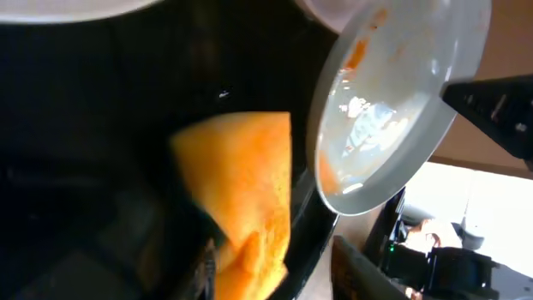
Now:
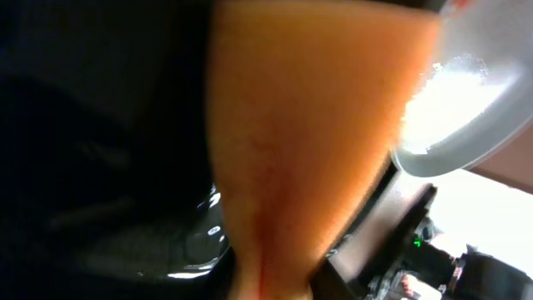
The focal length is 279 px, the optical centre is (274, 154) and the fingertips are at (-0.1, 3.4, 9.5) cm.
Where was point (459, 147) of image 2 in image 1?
[393, 169]
